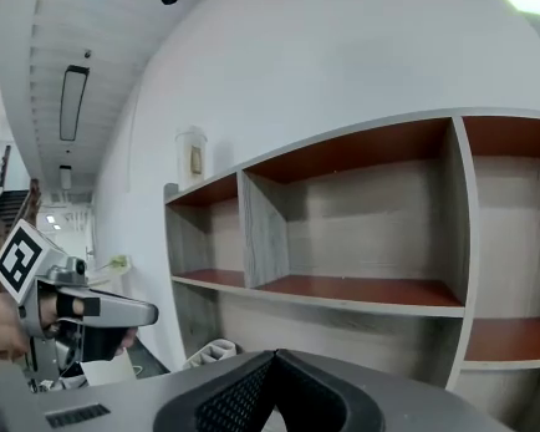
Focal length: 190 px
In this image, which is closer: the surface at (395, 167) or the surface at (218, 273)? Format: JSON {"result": "surface at (395, 167)"}
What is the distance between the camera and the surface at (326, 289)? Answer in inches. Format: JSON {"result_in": 10.3}
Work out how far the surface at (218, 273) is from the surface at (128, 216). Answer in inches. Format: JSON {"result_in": 44.3}
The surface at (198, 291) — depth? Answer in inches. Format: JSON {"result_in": 21.1}
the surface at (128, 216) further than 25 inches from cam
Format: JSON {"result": true}
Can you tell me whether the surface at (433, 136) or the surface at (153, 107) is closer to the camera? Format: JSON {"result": "surface at (433, 136)"}
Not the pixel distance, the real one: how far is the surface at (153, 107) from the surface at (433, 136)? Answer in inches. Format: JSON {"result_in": 53.0}
